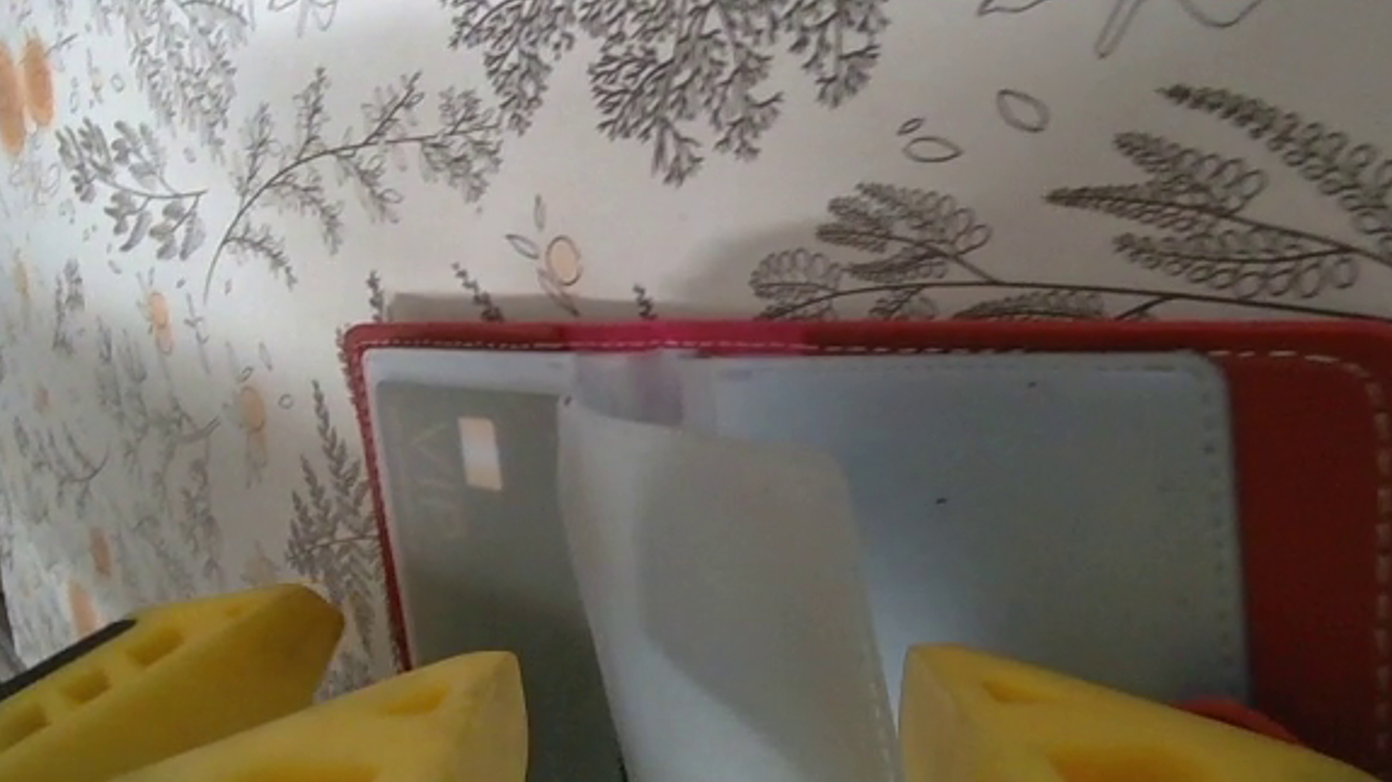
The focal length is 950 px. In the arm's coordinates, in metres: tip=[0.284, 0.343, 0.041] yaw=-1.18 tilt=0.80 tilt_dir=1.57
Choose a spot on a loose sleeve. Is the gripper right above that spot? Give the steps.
Loose sleeve: pixel (720, 647)
Where the gripper would land: (749, 670)
Error right in the picture: about -0.004 m
Error up in the picture: about 0.002 m
Picture right, in the arm's axes = (cos(yaw), sin(yaw)) = (cos(-1.18), sin(-1.18)) = (0.381, -0.925)
Picture up, in the arm's axes = (-sin(yaw), cos(yaw)) = (0.925, 0.381)
Move = error right * picture right + error up * picture up = -0.004 * (0.381, -0.925) + 0.002 * (0.925, 0.381) = (0.000, 0.004) m
New position = tip + move = (0.284, 0.343) + (0.000, 0.004) = (0.284, 0.347) m
Distance to move = sqrt(0.000^2 + 0.004^2) = 0.004 m
Lined up (within 0.02 m)? 0.004 < 0.02, so yes
